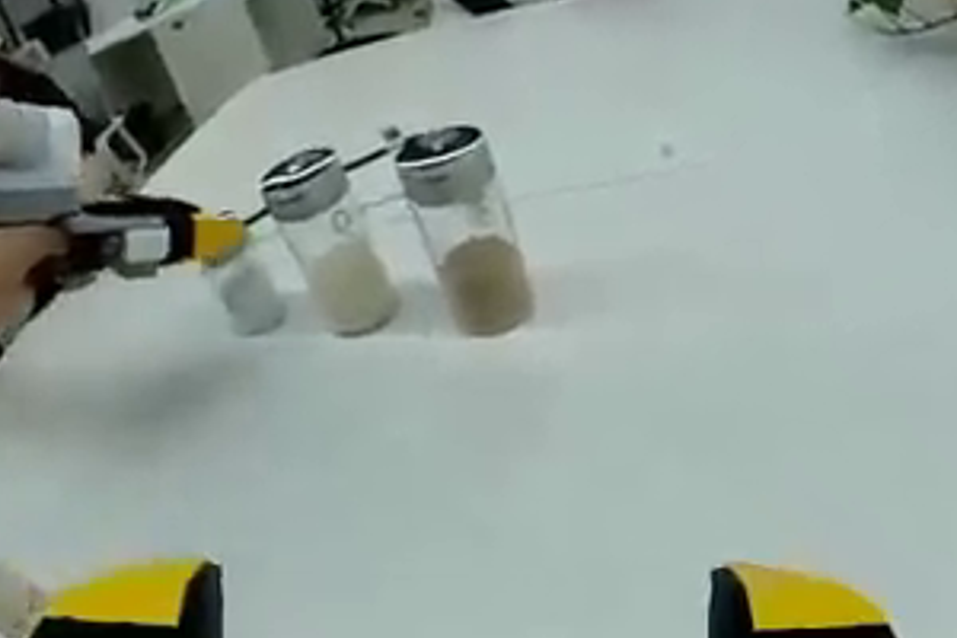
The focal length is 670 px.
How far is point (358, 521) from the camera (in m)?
0.335
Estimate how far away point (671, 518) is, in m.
0.283
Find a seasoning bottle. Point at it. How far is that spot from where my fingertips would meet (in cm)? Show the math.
Where the fingertips would meet: pixel (520, 542), depth ≈ 12.8 cm
Seasoning bottle: pixel (448, 161), depth ≈ 36.5 cm
Forward = object depth − fingertip depth = 36.5 − 12.8 = 23.7 cm
Right of the fingertips ≈ -2.0 cm
Down from the fingertips ≈ -11.4 cm
Distance = √(forward² + right² + down²) = √(23.7² + (-2.0)² + (-11.4)²) = 26.4 cm
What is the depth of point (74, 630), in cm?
7.6
